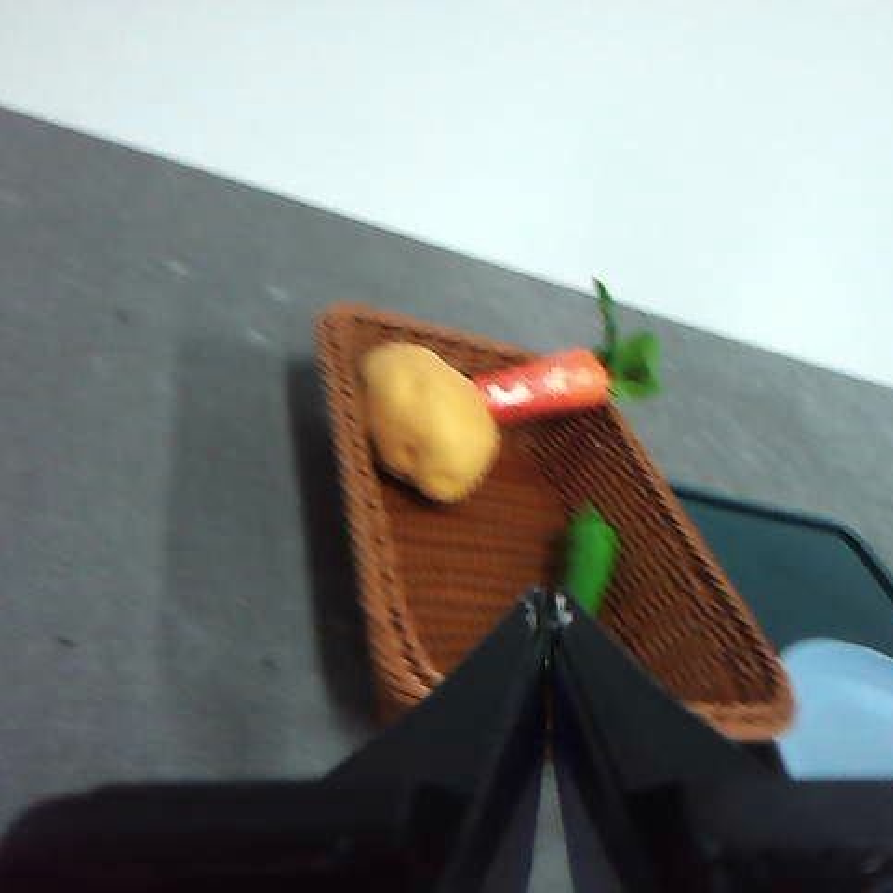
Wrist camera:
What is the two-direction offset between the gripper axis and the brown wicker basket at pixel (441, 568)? 53 mm to the left; 130 mm down
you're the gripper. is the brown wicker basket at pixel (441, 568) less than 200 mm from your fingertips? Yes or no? no
